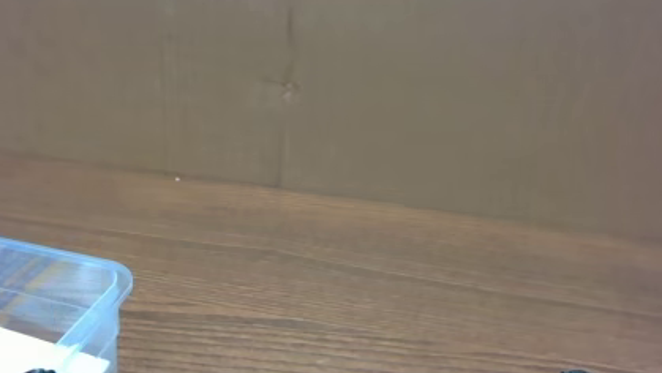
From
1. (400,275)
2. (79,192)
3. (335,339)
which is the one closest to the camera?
(335,339)

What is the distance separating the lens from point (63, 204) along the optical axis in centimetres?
54.1

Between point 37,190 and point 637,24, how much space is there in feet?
2.18

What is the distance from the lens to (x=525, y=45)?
0.55 m

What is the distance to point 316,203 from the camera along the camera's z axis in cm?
61.5

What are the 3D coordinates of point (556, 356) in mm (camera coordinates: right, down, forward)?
(175, 132, 402)

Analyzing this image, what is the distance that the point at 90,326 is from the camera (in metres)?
0.24

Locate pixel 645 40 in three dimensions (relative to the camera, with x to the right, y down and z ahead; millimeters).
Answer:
(315, -146, 541)

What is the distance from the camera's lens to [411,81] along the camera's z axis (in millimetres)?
575

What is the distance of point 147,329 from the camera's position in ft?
1.23

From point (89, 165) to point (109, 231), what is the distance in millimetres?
188

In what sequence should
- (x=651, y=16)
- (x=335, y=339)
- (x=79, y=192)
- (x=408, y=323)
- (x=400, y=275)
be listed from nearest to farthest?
1. (x=335, y=339)
2. (x=408, y=323)
3. (x=400, y=275)
4. (x=651, y=16)
5. (x=79, y=192)

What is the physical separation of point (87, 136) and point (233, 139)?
189 millimetres

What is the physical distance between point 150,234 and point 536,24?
1.465 feet

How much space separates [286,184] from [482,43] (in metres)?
0.27

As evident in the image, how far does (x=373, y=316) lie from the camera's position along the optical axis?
422 millimetres

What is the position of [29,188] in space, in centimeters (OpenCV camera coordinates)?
(-34.9, 0.3, 56.9)

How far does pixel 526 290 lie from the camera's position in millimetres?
485

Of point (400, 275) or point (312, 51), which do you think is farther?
point (312, 51)

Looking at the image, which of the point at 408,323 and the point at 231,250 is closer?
the point at 408,323

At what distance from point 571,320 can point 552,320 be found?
0.02 metres

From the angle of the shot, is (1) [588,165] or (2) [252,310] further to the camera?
(1) [588,165]

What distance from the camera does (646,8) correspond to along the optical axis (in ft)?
1.74
